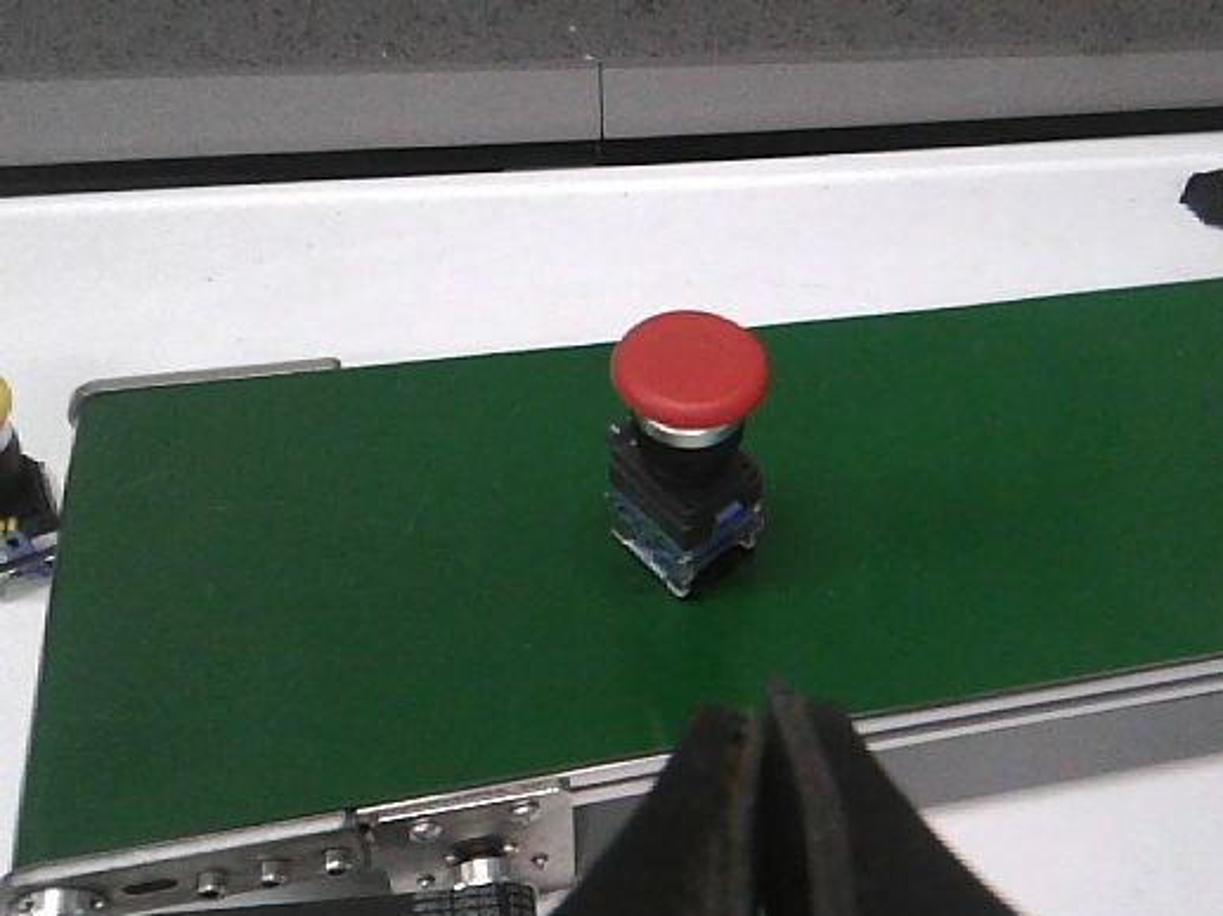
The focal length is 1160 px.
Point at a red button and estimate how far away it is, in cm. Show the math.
Pixel: (687, 368)
Endpoints: (611, 369), (767, 369)
Size in the image = 767 - 611 = 156 px
Actual size ~ 3.6 cm
Depth = focal length * actual size / size in the image = 1160 * 3.6 / 156 = 26.8 cm
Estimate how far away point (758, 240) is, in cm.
52.7
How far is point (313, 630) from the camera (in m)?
0.31
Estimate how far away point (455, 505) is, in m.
0.34
